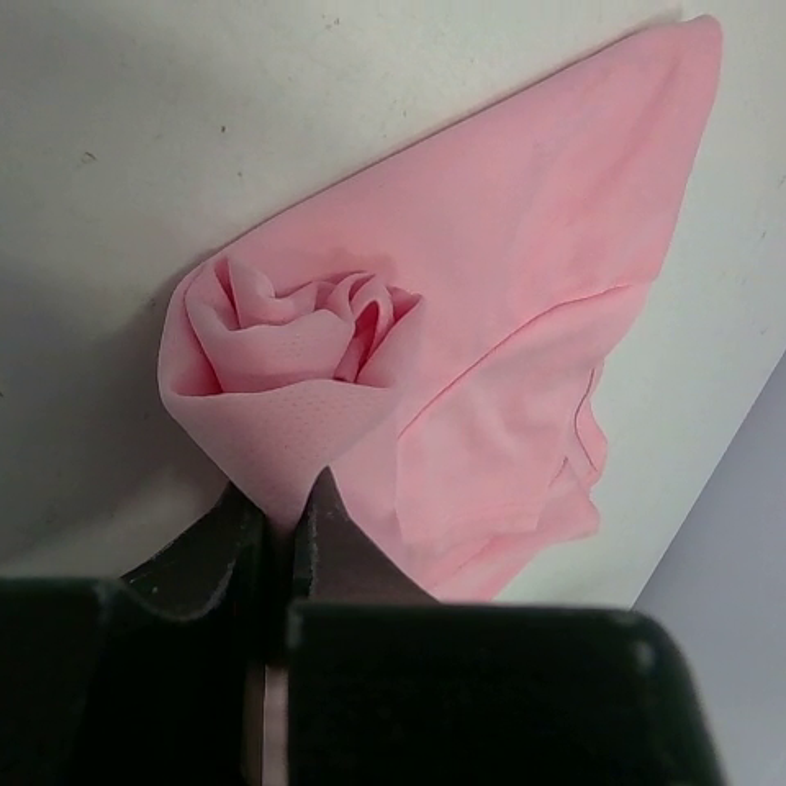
1. Measure the sideways offset of the light pink shirt at pixel <518, 279> from the jaws.
1) left: 2.9 inches 2) right: 2.9 inches
2
2. How much farther forward along the approach axis is the light pink shirt at pixel <518, 279> than the fingertips?
1) 1.3 inches 2) 3.5 inches 3) 2.2 inches 4) 0.8 inches
2
